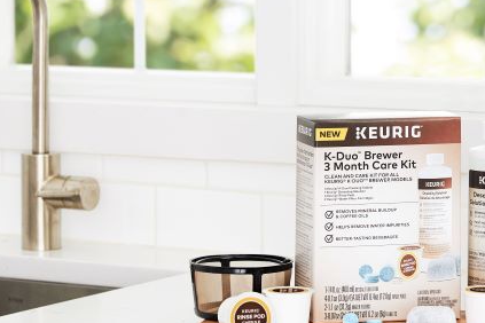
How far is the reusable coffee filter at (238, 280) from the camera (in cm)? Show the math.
Opposite edges: (192, 289), (292, 278)
Real size: about 9.8 cm
Size in the image = sqrt((292 - 192)^2 + (289 - 278)^2) = 101 px
Focal length: about 2840 px
Distance = focal length * real size / size in the image = 2840 * 9.8 / 101 = 275.6 cm
